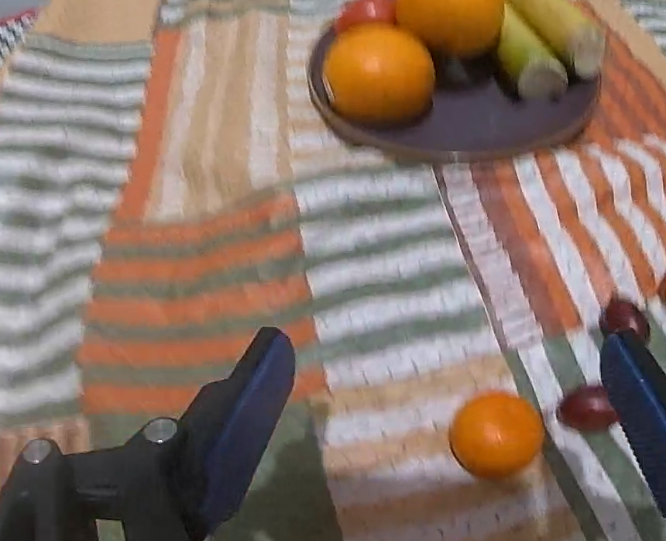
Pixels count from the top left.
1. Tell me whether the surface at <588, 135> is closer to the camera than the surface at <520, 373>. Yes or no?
no
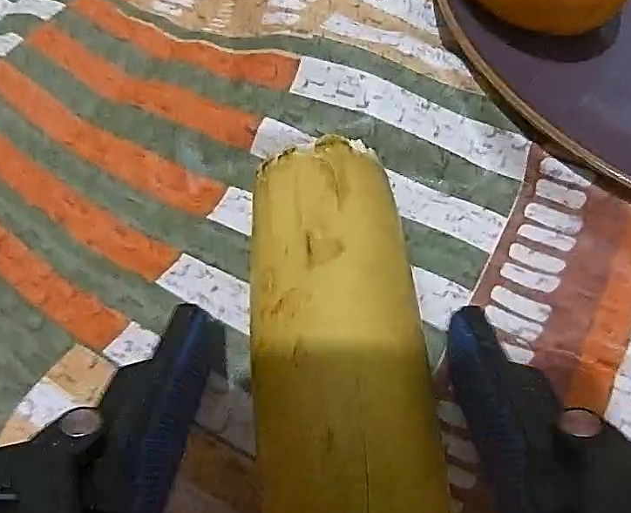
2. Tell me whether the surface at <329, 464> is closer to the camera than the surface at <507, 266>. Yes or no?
yes
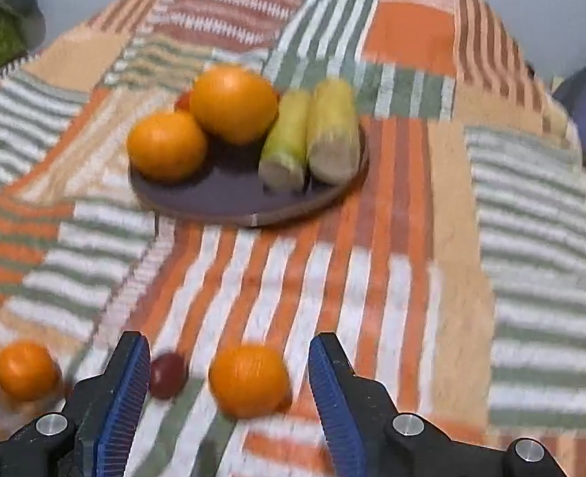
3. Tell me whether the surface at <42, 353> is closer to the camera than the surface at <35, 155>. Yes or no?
yes
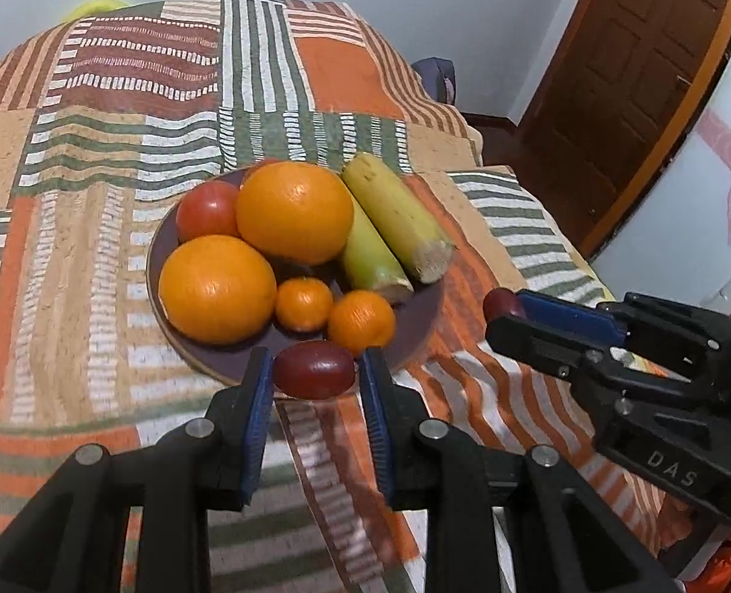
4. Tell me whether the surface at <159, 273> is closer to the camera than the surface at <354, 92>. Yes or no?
yes
